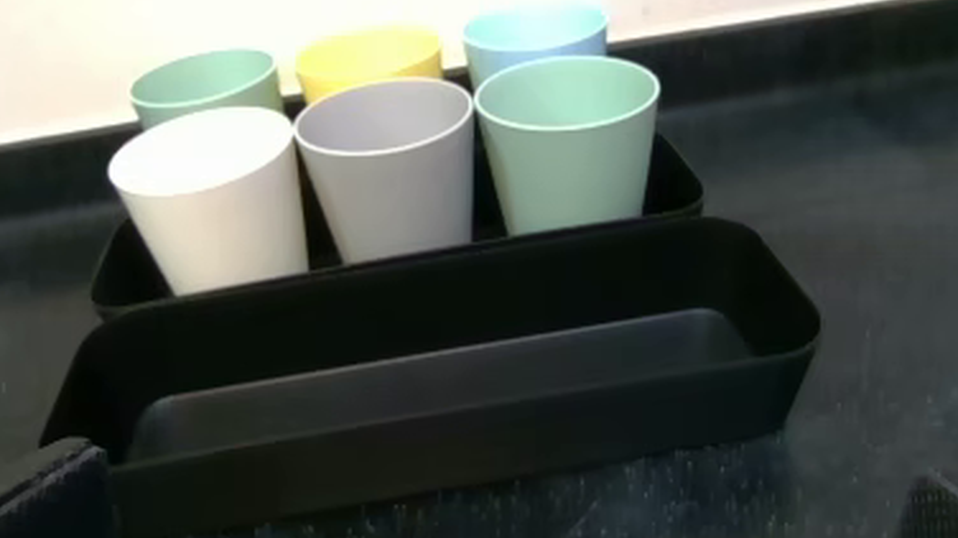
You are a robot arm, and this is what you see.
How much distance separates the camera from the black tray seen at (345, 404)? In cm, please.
Roughly 32.8 centimetres from the viewpoint.
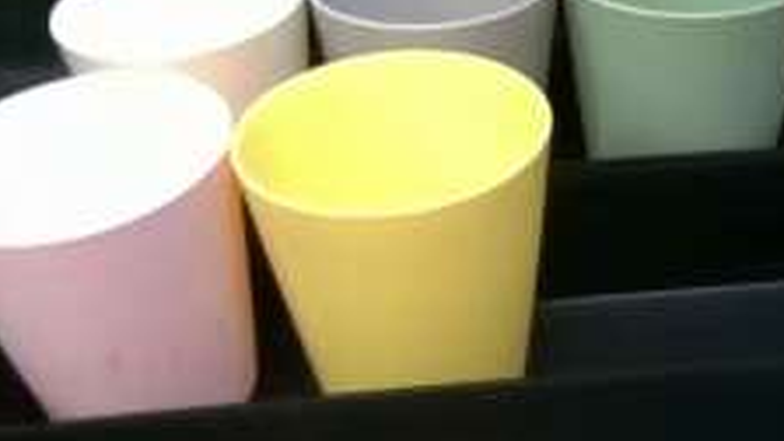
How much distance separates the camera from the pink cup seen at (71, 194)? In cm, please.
Roughly 29.9 centimetres from the viewpoint.
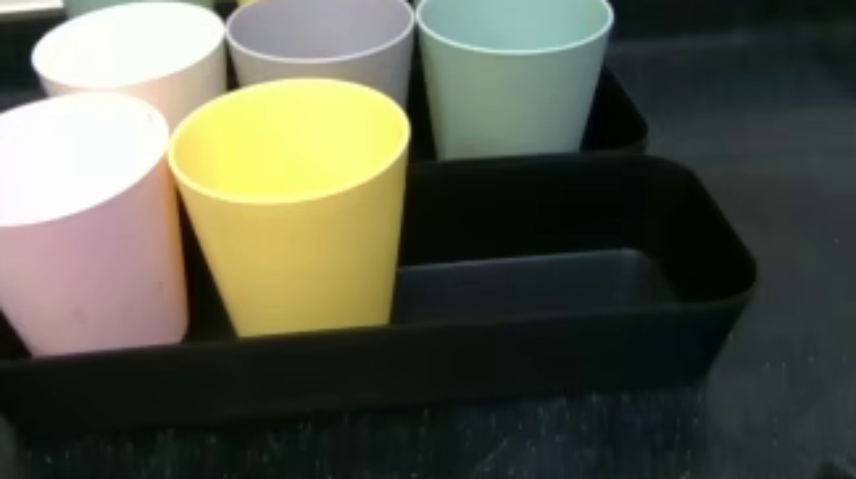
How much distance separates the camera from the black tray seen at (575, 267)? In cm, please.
Roughly 33.6 centimetres from the viewpoint.
